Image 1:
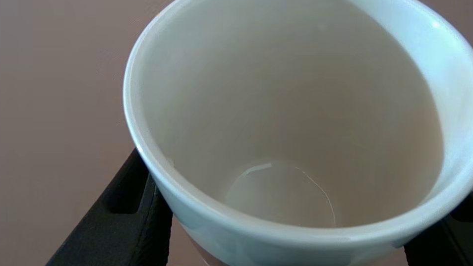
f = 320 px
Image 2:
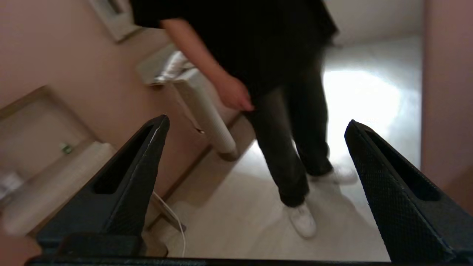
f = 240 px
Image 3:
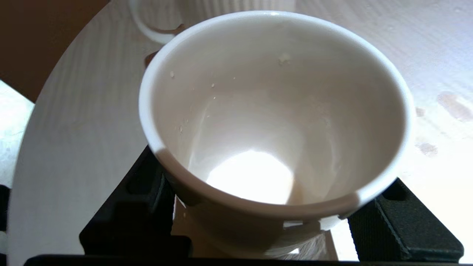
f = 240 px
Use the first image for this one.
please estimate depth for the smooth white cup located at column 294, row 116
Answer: 13.9 centimeters.
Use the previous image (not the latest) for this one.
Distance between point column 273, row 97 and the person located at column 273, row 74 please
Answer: 11.2 centimeters.
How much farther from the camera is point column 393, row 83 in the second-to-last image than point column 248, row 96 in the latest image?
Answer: 164.1 centimeters.
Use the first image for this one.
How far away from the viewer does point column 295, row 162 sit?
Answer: 15.5 centimeters.
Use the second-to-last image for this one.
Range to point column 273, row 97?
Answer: 87.3 centimeters.
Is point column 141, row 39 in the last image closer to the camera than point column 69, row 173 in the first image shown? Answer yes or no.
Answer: Yes.
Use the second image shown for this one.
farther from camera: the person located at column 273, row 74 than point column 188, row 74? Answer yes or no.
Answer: No.
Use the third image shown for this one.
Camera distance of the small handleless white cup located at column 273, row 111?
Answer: 13.9 centimeters.
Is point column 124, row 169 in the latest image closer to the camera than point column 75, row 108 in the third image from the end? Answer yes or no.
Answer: Yes.
